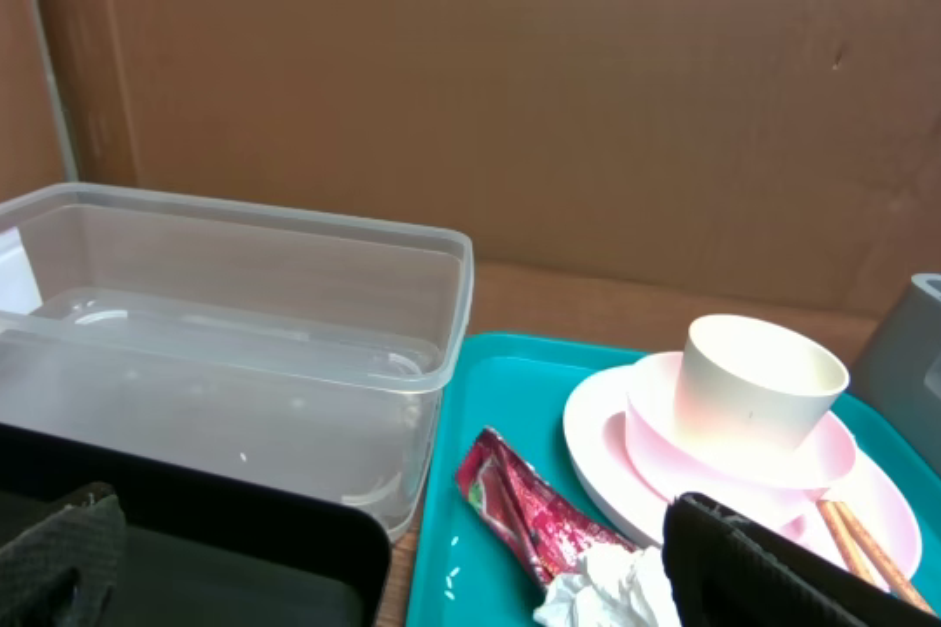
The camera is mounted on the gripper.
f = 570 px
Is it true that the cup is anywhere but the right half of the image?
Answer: no
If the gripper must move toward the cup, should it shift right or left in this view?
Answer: right
